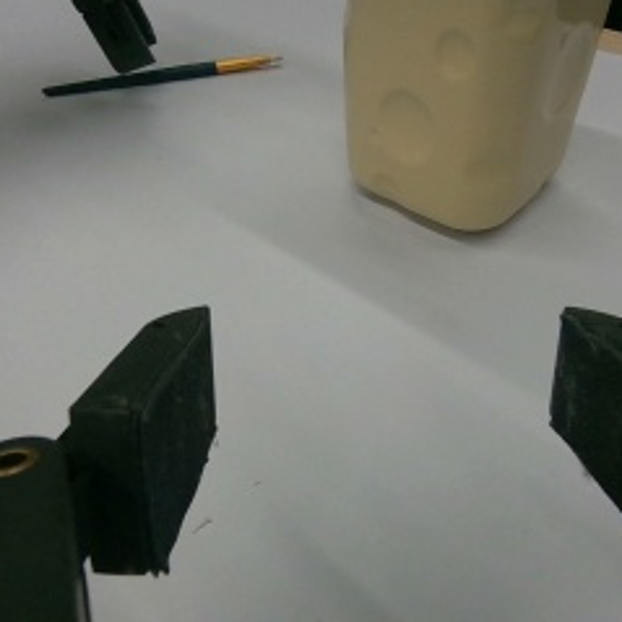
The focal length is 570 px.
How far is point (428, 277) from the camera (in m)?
0.226
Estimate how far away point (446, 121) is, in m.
0.204
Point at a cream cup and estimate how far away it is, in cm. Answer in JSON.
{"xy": [461, 102], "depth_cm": 19.5}
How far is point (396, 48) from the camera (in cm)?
20.0
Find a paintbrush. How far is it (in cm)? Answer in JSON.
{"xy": [162, 76], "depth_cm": 36.1}
